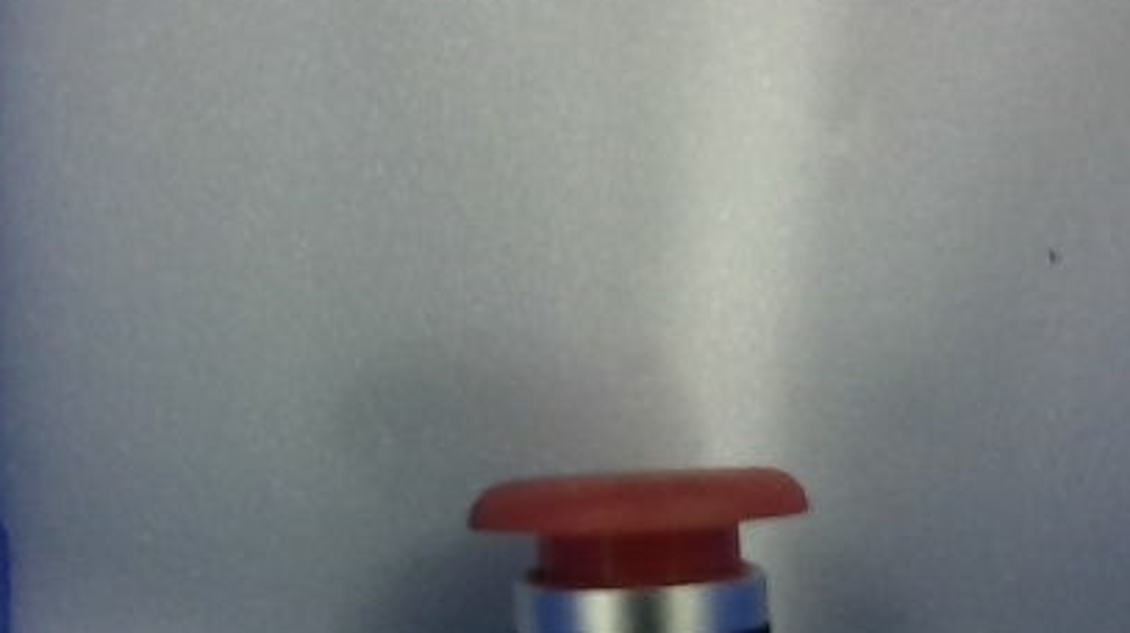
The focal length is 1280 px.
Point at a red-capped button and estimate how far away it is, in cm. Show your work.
Pixel: (639, 528)
Opposite edges: (636, 472), (642, 583)
Span in the image = √((642 − 636)² + (583 − 472)²) = 111 px
Physical span ≈ 1.2 cm
Depth = focal length × physical span ÷ span in the image = 1280 × 1.2 ÷ 111 = 13.8 cm
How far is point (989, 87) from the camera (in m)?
0.17
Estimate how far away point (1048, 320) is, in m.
0.17
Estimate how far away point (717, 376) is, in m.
0.17
